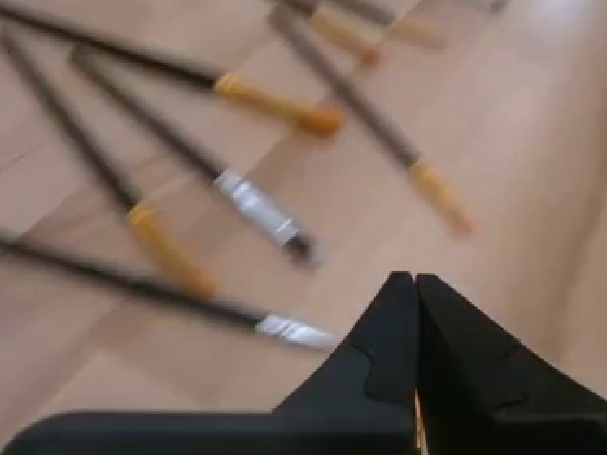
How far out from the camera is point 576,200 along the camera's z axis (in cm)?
22.7

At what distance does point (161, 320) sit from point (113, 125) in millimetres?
98

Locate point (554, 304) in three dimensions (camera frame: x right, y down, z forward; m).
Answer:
(0.098, 0.030, 0.193)

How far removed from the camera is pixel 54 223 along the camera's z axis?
20.4 cm

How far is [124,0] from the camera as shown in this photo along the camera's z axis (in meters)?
0.294

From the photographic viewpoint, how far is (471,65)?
28.3cm

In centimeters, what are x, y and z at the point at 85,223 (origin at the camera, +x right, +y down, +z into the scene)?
(-7.9, -0.1, 20.5)

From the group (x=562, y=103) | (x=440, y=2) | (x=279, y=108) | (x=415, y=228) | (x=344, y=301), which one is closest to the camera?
(x=344, y=301)

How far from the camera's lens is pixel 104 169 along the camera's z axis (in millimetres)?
220

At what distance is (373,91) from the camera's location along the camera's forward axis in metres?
0.263

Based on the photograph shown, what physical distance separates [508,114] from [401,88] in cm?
5.7

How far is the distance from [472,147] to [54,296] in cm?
18.3

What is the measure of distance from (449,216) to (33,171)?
16.6 cm

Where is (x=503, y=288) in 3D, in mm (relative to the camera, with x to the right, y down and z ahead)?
(78, 24, 196)

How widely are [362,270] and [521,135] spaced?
0.389ft

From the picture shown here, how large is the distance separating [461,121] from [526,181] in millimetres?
45

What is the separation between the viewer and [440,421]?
75mm

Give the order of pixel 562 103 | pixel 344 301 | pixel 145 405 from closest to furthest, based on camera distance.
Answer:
pixel 145 405, pixel 344 301, pixel 562 103

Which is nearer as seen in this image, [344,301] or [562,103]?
[344,301]

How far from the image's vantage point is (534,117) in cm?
26.1

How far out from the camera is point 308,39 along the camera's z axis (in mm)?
285

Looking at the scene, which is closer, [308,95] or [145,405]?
[145,405]

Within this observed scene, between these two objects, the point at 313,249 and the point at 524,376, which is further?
the point at 313,249
